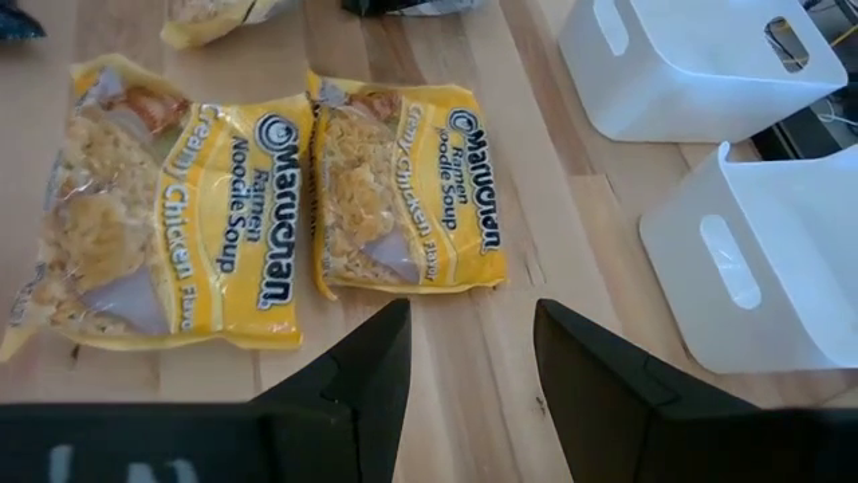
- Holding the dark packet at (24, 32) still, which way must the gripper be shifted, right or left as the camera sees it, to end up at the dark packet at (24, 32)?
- Left.
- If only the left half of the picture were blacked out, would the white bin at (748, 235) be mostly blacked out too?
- No.
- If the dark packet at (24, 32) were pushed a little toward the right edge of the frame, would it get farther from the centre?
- No.
